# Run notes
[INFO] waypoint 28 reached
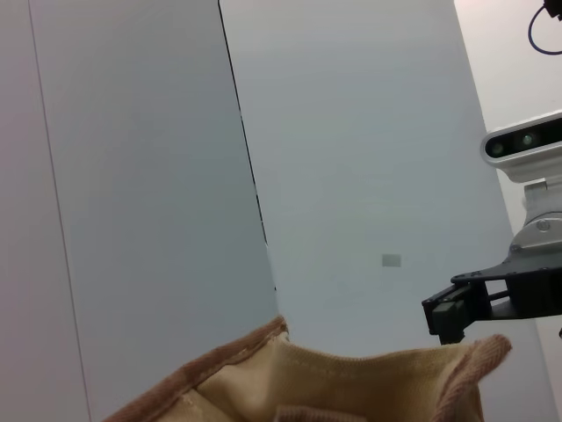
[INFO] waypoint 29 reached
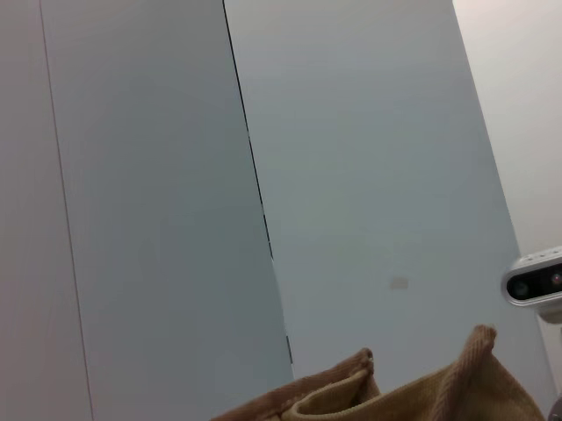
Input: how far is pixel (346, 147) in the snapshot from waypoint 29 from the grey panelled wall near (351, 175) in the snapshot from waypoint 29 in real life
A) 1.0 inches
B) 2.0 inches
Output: B) 2.0 inches
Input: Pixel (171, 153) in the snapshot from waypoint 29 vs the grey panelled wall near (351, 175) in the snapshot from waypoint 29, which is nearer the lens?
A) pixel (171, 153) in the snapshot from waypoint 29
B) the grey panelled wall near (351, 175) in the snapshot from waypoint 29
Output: A) pixel (171, 153) in the snapshot from waypoint 29
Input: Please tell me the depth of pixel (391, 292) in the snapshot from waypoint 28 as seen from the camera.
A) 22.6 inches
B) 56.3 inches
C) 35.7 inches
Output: C) 35.7 inches
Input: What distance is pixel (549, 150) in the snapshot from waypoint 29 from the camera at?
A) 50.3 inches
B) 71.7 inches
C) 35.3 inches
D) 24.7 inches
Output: C) 35.3 inches
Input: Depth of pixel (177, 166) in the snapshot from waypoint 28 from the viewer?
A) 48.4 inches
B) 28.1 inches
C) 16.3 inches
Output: B) 28.1 inches
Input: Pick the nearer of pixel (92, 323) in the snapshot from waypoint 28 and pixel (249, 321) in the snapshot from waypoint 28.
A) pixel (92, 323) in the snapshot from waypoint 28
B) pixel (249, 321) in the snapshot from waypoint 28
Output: A) pixel (92, 323) in the snapshot from waypoint 28
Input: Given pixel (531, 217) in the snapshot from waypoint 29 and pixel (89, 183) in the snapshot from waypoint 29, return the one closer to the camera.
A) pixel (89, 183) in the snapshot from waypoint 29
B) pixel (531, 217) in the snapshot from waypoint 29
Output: A) pixel (89, 183) in the snapshot from waypoint 29
